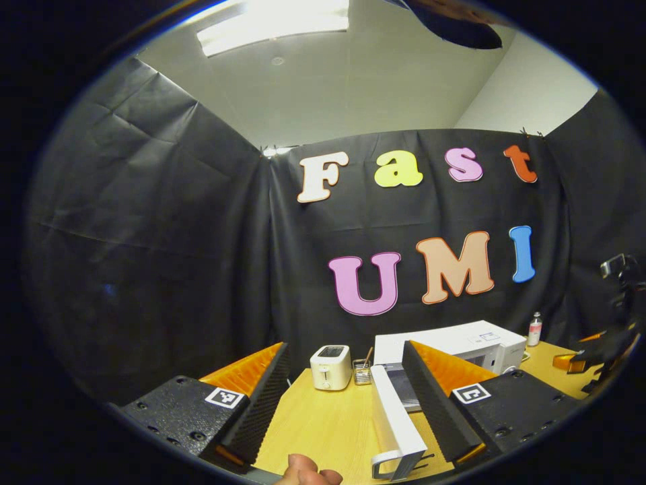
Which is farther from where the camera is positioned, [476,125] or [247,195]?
[476,125]

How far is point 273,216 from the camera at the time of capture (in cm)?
110.3

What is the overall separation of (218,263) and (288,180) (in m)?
0.658

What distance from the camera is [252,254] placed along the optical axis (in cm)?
94.8

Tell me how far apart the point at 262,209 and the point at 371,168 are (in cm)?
59.7

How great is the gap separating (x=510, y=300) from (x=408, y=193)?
2.483 feet

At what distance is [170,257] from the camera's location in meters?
0.501

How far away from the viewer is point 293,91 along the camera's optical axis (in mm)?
1654

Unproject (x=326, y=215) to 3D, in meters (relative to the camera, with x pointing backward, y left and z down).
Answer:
(-1.008, -0.016, -0.143)

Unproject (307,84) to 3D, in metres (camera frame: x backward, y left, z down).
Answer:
(-1.577, 0.208, -1.764)

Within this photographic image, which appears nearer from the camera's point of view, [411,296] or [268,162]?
[411,296]

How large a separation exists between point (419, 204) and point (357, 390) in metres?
0.900

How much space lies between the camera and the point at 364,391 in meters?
0.573

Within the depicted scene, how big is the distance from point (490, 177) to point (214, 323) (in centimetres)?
138.0

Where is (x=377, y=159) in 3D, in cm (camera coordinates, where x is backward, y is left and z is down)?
(-99.3, -26.6, -47.7)

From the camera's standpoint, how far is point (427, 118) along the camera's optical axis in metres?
1.931

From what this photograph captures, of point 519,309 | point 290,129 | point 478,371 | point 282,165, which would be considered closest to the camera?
point 478,371

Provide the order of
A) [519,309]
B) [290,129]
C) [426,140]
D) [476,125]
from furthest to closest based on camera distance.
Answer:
[290,129]
[476,125]
[426,140]
[519,309]

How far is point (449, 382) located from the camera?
76 mm

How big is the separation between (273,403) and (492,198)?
1.118 meters

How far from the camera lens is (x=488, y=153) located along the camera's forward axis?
0.805 meters

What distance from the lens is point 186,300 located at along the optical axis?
52.4cm

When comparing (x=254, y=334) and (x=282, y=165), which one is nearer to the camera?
(x=254, y=334)
